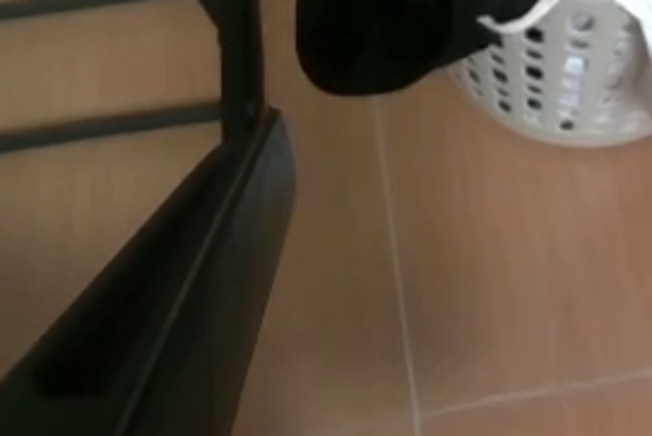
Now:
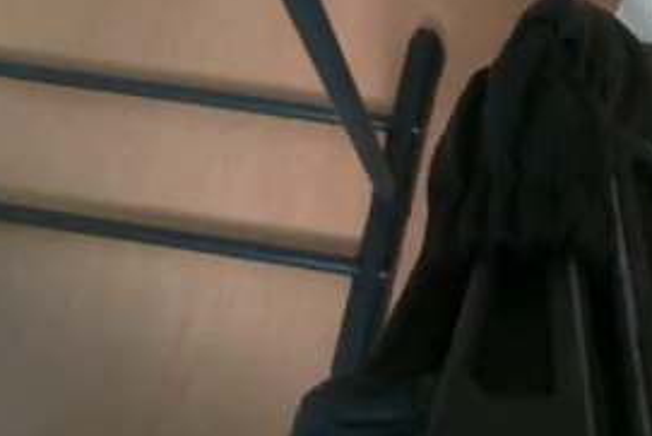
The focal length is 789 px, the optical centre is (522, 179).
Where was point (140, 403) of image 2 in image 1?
[44, 299]
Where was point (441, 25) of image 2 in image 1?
out of view
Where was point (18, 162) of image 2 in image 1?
out of view
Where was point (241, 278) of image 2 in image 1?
[114, 160]
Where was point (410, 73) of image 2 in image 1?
out of view
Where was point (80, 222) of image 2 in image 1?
out of view
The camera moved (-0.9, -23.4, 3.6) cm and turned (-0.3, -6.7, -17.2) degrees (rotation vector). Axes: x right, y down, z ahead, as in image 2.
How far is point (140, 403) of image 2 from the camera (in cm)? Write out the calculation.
In image 1: (44, 299)
Lens distortion: small
Corrected for the turn = (44, 299) rotated by (0.3, 6.7, 17.2) degrees = (149, 163)
Shift in y = 163 - 403 = -240 px
Pixels from centre = 163 - 179 = -16 px
Depth = (focal length * move down - pixels from centre * move ahead) / shift = (789 * (-23.4) - (-16) * 3.6) / (-240) = (-18462.6 - (-57.6)) / (-240) = -18405 / (-240) = 76.7 cm
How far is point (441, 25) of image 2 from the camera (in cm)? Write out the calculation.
In image 1: out of view, so can't triangulate
Depth by eye ~ 93.0 cm
